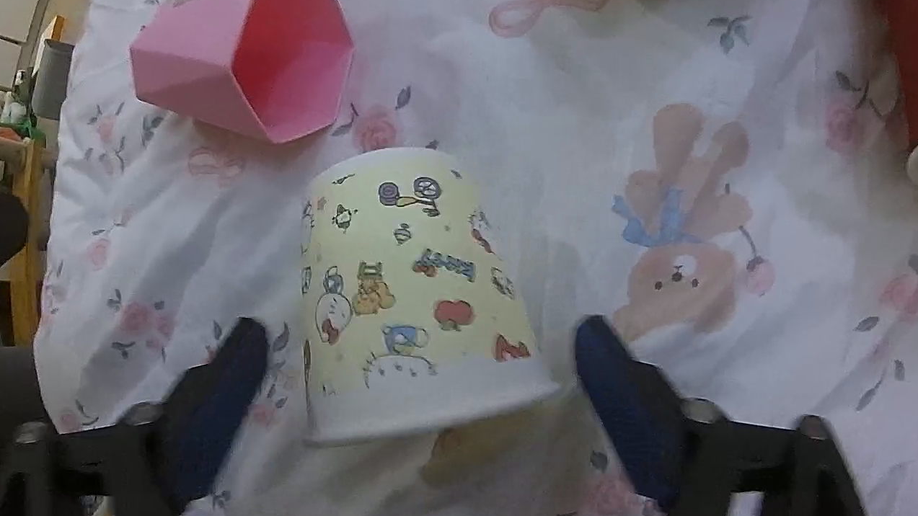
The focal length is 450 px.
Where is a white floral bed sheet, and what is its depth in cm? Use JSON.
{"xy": [712, 128], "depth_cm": 12.2}
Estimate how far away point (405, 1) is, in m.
0.17
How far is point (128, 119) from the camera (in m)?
0.23
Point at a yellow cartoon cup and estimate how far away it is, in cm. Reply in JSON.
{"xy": [416, 327], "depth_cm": 9.1}
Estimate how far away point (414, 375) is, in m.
0.09
